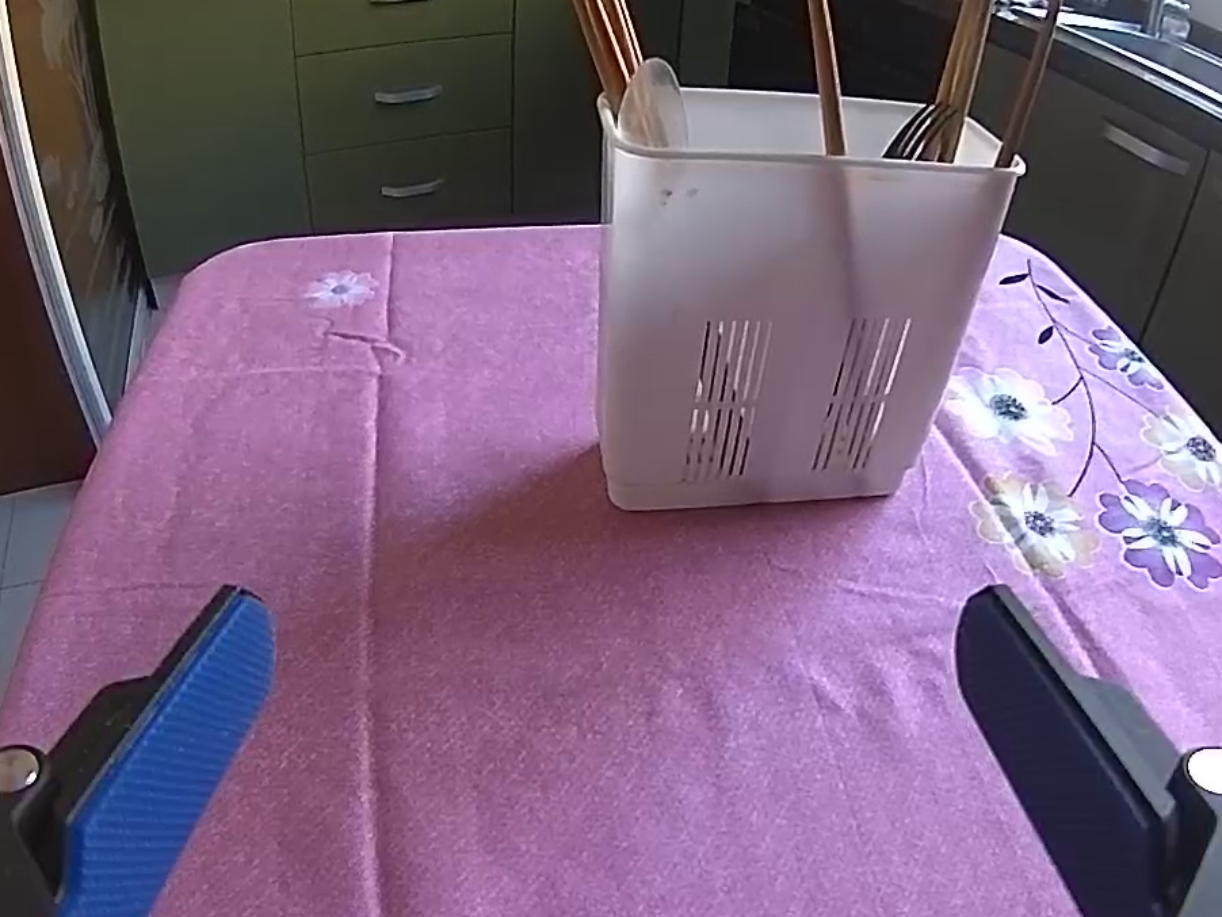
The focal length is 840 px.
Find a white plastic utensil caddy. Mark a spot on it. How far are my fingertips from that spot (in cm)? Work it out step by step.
Where the fingertips would meet: pixel (611, 583), depth ≈ 13.1 cm
White plastic utensil caddy: pixel (782, 294), depth ≈ 27.6 cm
Forward = object depth − fingertip depth = 27.6 − 13.1 = 14.5 cm
Right of the fingertips ≈ 5.7 cm
Down from the fingertips ≈ -5.9 cm
Distance = √(forward² + right² + down²) = √(14.5² + 5.7² + (-5.9)²) = 16.7 cm
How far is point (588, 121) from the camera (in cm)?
188.3
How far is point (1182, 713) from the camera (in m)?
0.252
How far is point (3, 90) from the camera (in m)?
0.839
